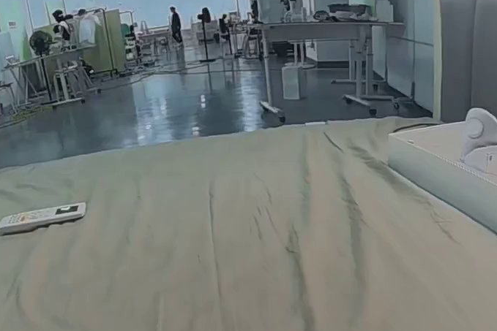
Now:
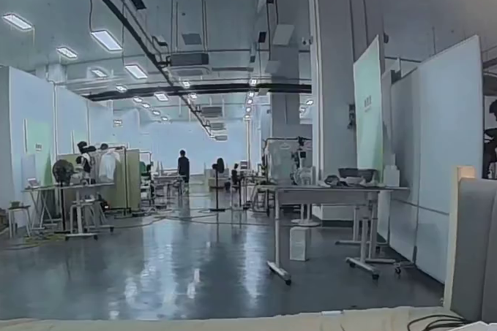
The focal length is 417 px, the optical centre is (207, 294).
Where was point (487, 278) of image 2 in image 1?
[474, 85]
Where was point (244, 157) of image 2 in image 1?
[233, 7]
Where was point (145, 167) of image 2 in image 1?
[128, 28]
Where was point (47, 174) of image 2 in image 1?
[25, 48]
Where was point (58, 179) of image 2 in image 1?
[36, 51]
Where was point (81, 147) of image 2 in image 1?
[57, 16]
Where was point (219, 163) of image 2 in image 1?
[205, 13]
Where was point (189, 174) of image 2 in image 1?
[179, 32]
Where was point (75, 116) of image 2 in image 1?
out of view
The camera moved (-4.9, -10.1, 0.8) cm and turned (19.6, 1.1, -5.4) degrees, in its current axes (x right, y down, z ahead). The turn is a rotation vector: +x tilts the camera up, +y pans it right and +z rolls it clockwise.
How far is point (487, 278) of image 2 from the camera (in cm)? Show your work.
Match in image 1: (474, 85)
Lens distortion: too large to triangulate
Estimated depth ≈ 82.3 cm
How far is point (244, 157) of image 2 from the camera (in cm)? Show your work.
Match in image 1: (233, 7)
Lens distortion: too large to triangulate
Estimated depth ≈ 683.4 cm
